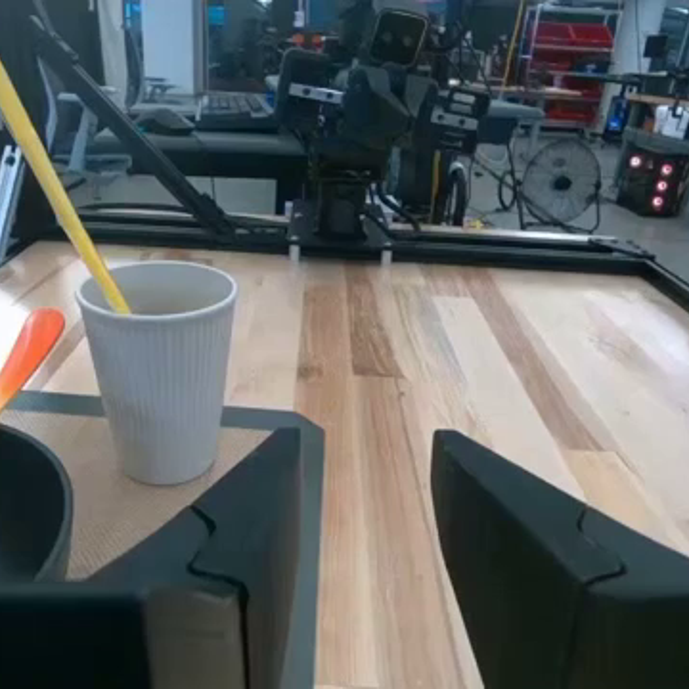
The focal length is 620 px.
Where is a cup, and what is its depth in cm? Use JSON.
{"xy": [161, 347], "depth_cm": 29.3}
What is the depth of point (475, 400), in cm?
45.2
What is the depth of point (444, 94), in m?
0.554
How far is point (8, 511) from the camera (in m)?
0.266
